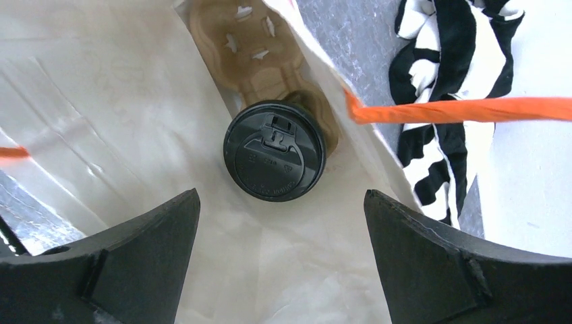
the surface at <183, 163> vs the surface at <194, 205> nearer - The surface at <194, 205>.
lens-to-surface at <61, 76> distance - 0.279 m.
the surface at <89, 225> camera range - 0.308 m.
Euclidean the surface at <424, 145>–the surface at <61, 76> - 0.511 m.
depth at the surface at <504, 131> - 0.565 m.
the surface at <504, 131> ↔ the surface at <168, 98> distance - 0.611 m.
